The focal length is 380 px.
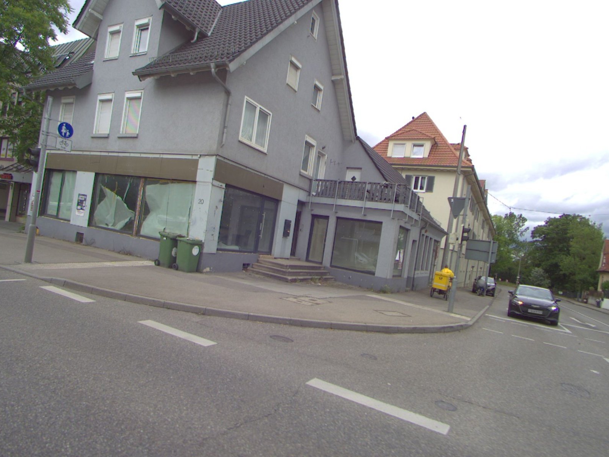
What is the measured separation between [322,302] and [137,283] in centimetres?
423

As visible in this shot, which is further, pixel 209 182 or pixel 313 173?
pixel 313 173

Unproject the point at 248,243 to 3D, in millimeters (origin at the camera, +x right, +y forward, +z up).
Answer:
(-2420, 16049, -646)

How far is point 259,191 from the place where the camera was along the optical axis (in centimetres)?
1390

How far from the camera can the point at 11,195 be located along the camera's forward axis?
26.8 metres

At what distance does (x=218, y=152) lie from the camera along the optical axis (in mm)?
11899

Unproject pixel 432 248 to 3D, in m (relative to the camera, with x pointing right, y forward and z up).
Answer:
(7.82, 23.17, -1.20)

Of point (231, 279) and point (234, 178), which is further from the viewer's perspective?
point (234, 178)

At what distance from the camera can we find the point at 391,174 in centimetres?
2126

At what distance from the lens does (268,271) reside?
1340 centimetres

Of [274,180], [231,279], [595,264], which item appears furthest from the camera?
[595,264]

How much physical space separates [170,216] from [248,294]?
579cm

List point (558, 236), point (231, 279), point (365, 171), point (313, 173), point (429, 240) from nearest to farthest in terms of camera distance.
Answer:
point (231, 279)
point (313, 173)
point (365, 171)
point (429, 240)
point (558, 236)

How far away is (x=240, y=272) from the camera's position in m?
13.1

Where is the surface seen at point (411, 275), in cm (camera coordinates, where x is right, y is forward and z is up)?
(541, 1921, -230)

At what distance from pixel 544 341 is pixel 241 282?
8014 millimetres

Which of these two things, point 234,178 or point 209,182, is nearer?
point 209,182

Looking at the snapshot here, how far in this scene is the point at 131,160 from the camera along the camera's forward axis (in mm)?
13719

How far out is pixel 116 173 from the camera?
1415cm

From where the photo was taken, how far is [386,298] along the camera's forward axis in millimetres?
13023

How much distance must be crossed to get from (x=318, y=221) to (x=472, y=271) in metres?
37.5

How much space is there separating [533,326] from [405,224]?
19.7 ft

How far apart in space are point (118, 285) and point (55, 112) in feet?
44.0
